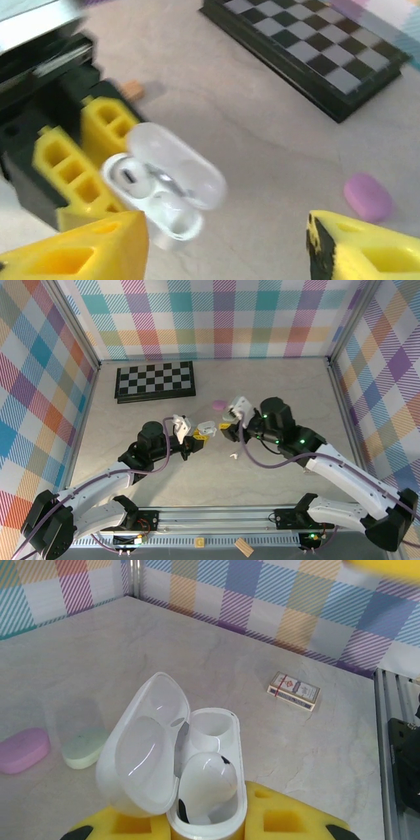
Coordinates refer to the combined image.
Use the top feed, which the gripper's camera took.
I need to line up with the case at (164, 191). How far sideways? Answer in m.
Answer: 0.032 m left, more or less.
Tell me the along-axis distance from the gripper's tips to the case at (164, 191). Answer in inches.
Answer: Estimated 2.5 in.
